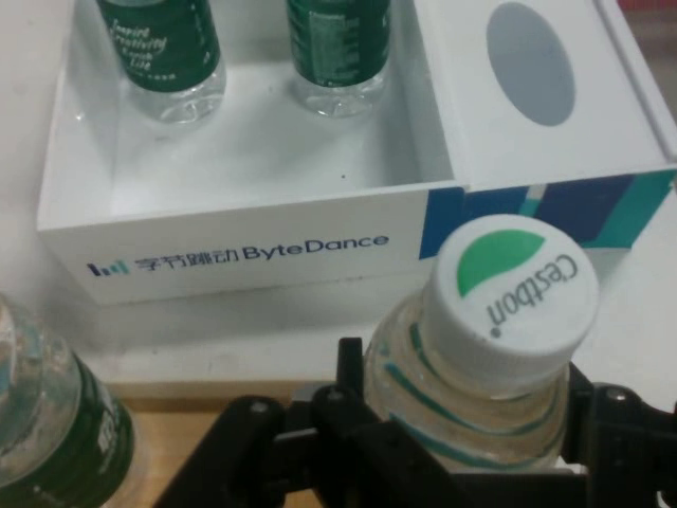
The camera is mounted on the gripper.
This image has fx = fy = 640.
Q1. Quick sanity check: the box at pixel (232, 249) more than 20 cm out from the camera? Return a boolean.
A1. true

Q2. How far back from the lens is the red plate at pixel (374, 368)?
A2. not found

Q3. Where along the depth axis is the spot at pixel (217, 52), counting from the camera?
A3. around 38.5 cm

